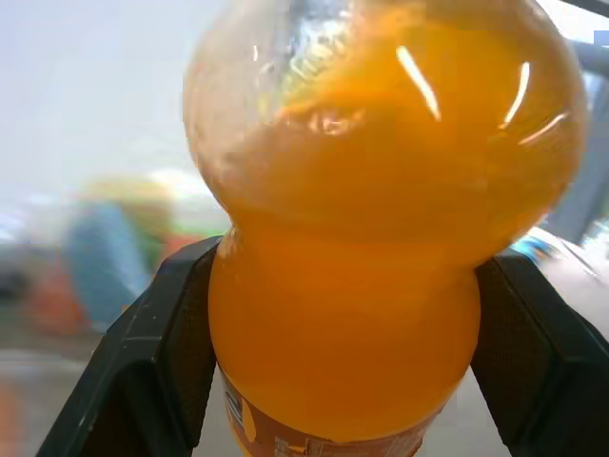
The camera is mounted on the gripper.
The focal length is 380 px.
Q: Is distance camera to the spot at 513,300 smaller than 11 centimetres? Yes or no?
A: yes
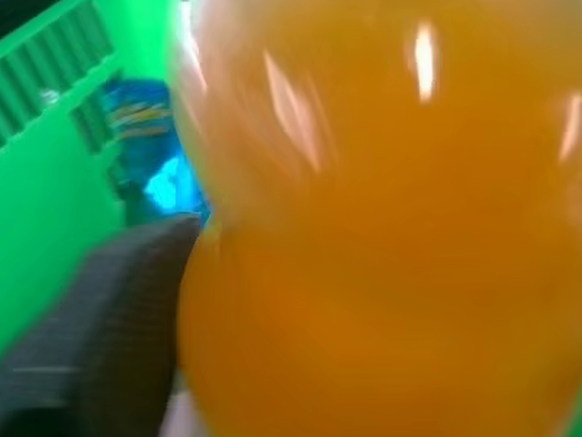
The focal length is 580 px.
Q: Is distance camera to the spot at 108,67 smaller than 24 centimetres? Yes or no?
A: no
